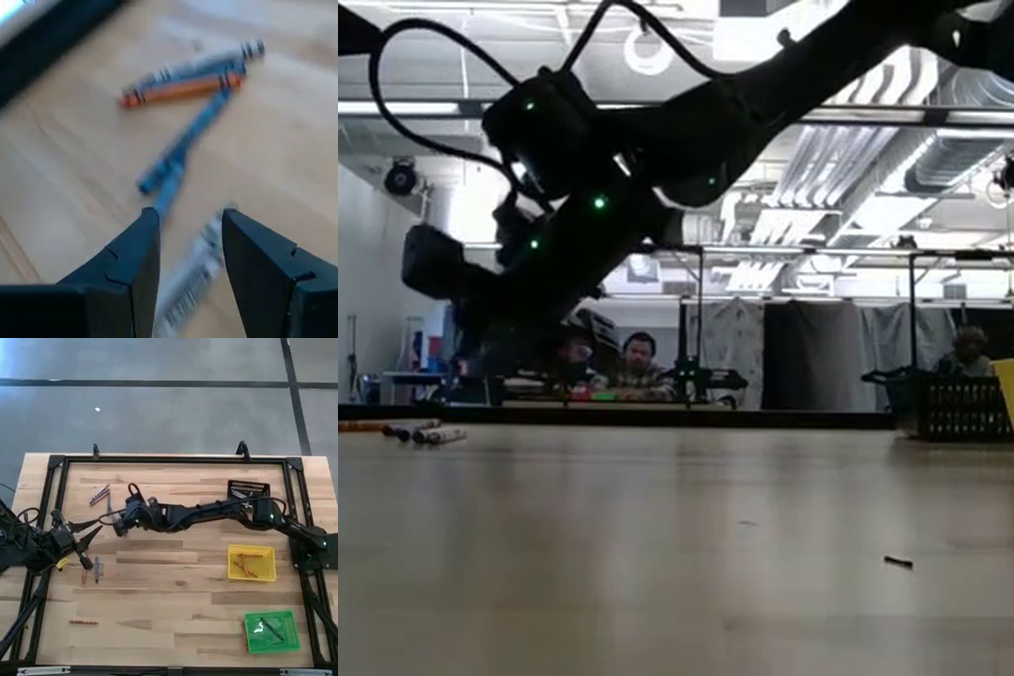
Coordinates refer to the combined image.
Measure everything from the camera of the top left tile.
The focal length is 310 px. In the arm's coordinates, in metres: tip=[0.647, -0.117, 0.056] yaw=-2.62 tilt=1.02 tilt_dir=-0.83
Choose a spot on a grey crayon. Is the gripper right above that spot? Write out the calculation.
Grey crayon: at (191, 271)
Spot straight below the gripper: (221, 261)
Offset right in the image ≈ -0.014 m
Offset up in the image ≈ -0.004 m
Image right, in the arm's axes = (cos(yaw), sin(yaw)) = (cos(-2.62), sin(-2.62)) = (-0.867, -0.498)
Image up, in the arm's axes = (-sin(yaw), cos(yaw)) = (0.498, -0.867)
Move = offset right × image right + offset up × image up = -0.014 × (-0.867, -0.498) + (-0.004) × (0.498, -0.867) = (0.010, 0.010) m
Target = tip + move = (0.647, -0.117) + (0.010, 0.010) = (0.657, -0.107) m
Length of the move = √(0.010² + 0.010²) = 0.014 m
Lined up (within 0.02 m)? 0.014 < 0.02, so yes
